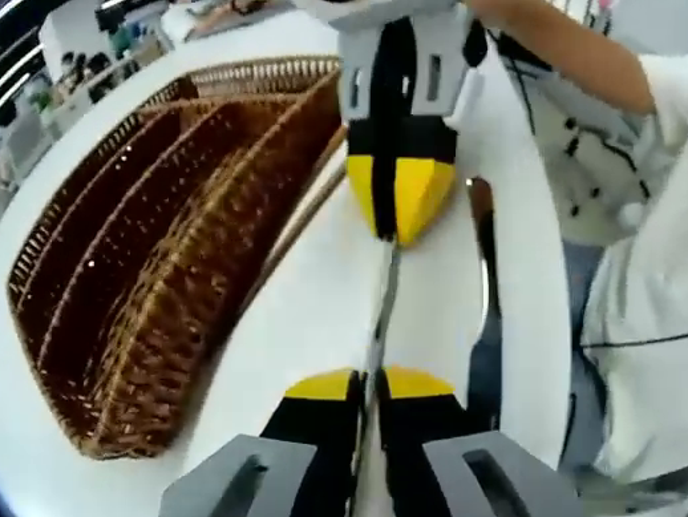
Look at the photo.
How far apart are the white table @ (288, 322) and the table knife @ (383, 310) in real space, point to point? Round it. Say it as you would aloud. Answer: Five centimetres.
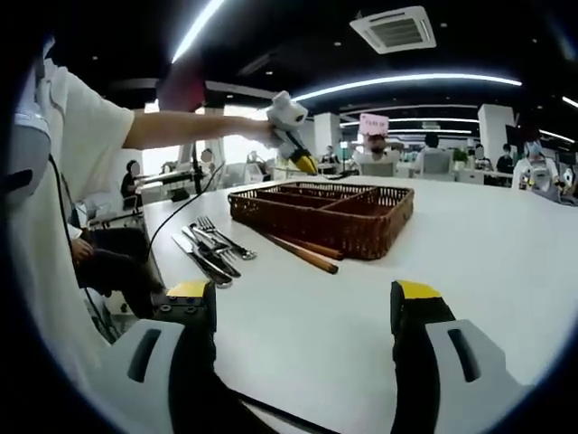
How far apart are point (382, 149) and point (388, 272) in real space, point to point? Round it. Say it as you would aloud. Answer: Two hundred two centimetres.
